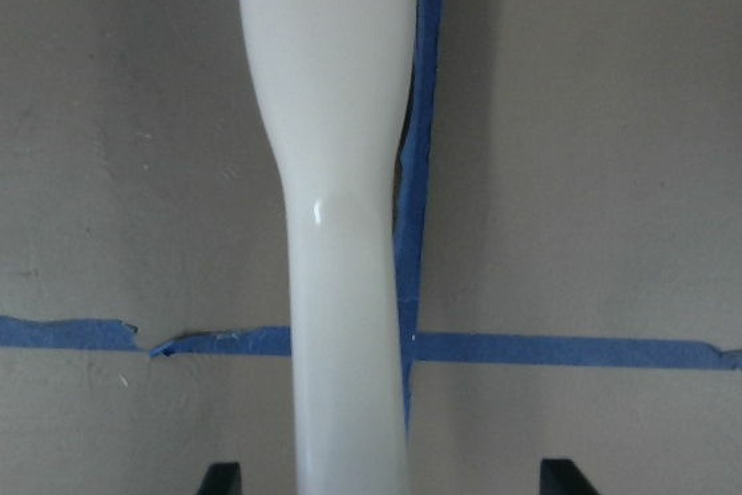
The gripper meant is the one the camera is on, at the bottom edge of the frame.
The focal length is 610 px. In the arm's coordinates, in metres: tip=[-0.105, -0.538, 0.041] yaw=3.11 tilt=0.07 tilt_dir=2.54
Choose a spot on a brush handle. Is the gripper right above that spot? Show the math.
Brush handle: at (327, 9)
Spot straight below the gripper: (390, 489)
Error right in the image ≈ -0.015 m
Error up in the image ≈ 0.116 m
Image right, in the arm's axes = (cos(yaw), sin(yaw)) = (cos(3.11), sin(3.11)) = (-1.000, 0.032)
Image up, in the arm's axes = (-sin(yaw), cos(yaw)) = (-0.032, -1.000)
Move = error right × image right + error up × image up = -0.015 × (-1.000, 0.032) + 0.116 × (-0.032, -1.000) = (0.011, -0.116) m
Target = tip + move = (-0.105, -0.538) + (0.011, -0.116) = (-0.094, -0.654) m
Distance to move = √(0.011² + (-0.116)²) = 0.117 m
Lined up (within 0.02 m)? 0.117 ≥ 0.02, so no
